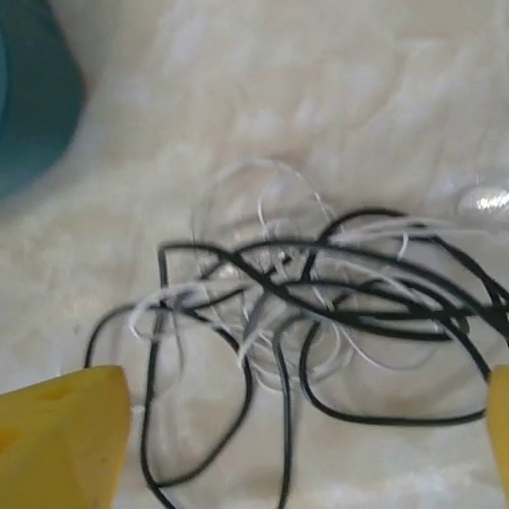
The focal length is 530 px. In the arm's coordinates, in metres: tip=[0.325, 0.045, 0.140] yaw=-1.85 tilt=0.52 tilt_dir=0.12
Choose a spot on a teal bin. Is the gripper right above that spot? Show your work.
Teal bin: at (32, 106)
Where the gripper would land: (374, 287)
Gap right in the picture ≈ -0.123 m
Gap up in the picture ≈ 0.072 m
Picture right, in the arm's axes = (cos(yaw), sin(yaw)) = (cos(-1.85), sin(-1.85)) = (-0.276, -0.961)
Picture up, in the arm's axes = (-sin(yaw), cos(yaw)) = (0.961, -0.276)
Move = gap right × picture right + gap up × picture up = -0.123 × (-0.276, -0.961) + 0.072 × (0.961, -0.276) = (0.103, 0.098) m
New position = tip + move = (0.325, 0.045) + (0.103, 0.098) = (0.428, 0.143) m
Distance to move = √(0.103² + 0.098²) = 0.142 m
Lined up (within 0.02 m)? 0.142 ≥ 0.02, so no
